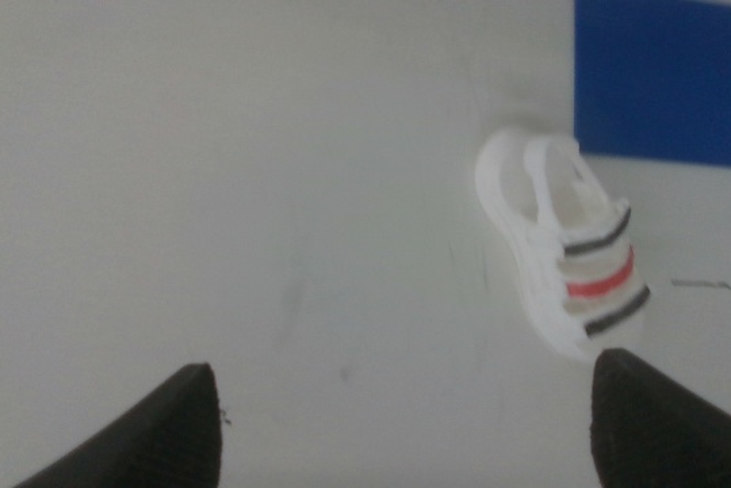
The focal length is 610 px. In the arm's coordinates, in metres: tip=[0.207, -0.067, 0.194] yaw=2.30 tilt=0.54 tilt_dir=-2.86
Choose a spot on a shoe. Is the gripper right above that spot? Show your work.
Shoe: pixel (567, 251)
Spot straight below the gripper: (314, 349)
Offset right in the picture ≈ 0.115 m
Offset up in the picture ≈ 0.039 m
Picture right, in the arm's axes = (cos(yaw), sin(yaw)) = (cos(2.30), sin(2.30)) = (-0.666, 0.746)
Picture up, in the arm's axes = (-sin(yaw), cos(yaw)) = (-0.746, -0.666)
Move = offset right · picture right + offset up · picture up = 0.115 · (-0.666, 0.746) + 0.039 · (-0.746, -0.666) = (-0.106, 0.060) m
New position = tip + move = (0.207, -0.067) + (-0.106, 0.060) = (0.101, -0.007) m
Length of the move = √((-0.106)² + 0.060²) = 0.122 m
Lined up (within 0.02 m)? 0.122 ≥ 0.02, so no
